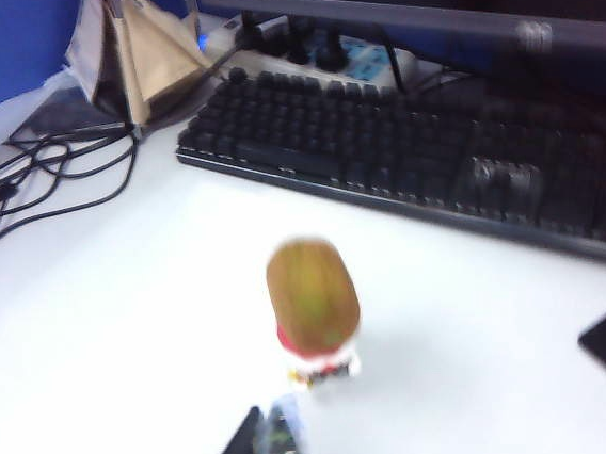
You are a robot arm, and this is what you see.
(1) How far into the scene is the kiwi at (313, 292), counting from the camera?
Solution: 261 mm
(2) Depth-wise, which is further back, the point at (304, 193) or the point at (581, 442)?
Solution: the point at (304, 193)
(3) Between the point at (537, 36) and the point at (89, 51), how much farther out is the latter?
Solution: 162 mm
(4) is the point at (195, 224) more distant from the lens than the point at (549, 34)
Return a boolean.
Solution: true
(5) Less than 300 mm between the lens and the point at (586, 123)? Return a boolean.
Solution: false
